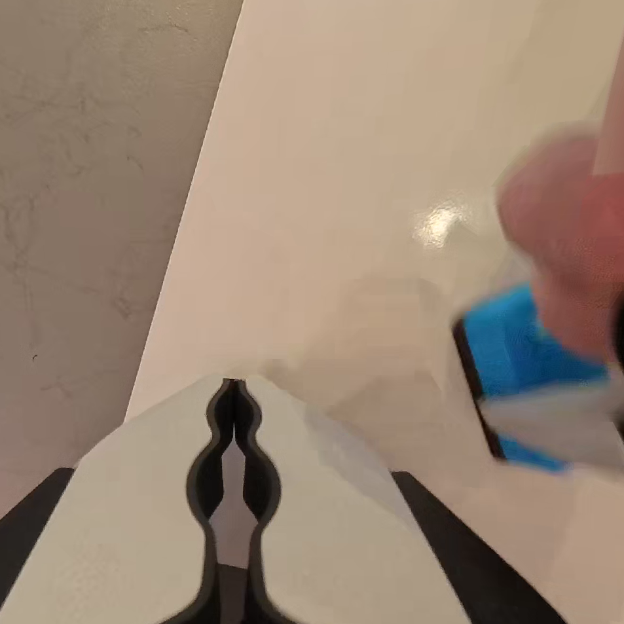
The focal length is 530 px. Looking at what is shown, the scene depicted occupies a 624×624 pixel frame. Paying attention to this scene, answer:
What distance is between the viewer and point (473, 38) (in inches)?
7.10

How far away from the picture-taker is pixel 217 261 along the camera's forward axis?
0.484 feet

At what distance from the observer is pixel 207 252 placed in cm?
14.7

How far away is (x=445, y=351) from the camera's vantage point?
0.17 m

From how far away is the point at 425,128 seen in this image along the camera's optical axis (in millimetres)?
173

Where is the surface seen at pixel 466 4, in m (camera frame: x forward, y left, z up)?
(0.181, -0.040, 0.082)

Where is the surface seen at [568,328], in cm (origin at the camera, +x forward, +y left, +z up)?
(10.9, -4.6, -0.5)

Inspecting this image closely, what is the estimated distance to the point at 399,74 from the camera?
171 millimetres

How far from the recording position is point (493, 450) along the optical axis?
6.60 inches

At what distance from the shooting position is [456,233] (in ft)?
0.57

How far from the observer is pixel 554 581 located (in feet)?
0.56
